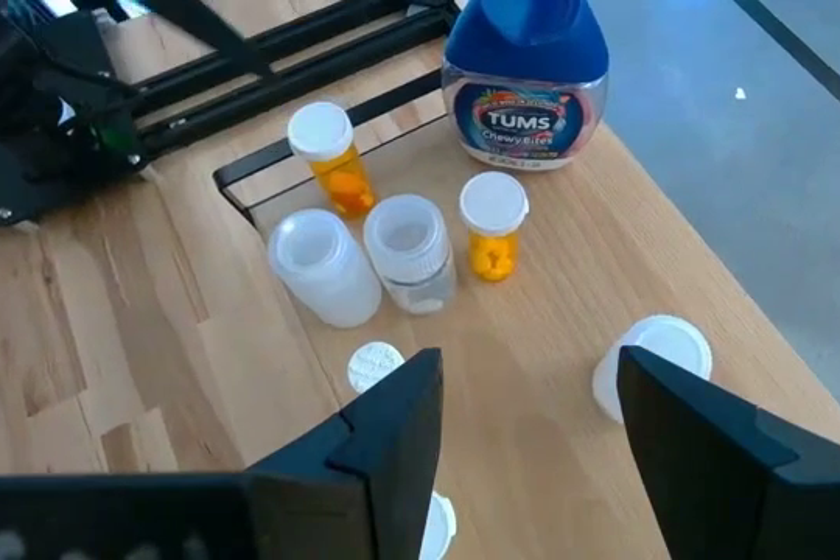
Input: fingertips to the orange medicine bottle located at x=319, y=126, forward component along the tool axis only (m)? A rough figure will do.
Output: About 0.13 metres, forward only.
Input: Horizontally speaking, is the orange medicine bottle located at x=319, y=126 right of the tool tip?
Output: no
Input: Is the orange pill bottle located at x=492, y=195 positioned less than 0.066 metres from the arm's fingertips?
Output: no
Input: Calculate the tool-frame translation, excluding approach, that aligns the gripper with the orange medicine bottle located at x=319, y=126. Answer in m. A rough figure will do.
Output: It's 0.08 metres left and 0.04 metres up in the gripper's frame.
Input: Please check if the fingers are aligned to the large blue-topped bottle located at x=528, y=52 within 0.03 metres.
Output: no
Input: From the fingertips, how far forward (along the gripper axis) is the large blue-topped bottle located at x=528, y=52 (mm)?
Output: 123 millimetres forward.
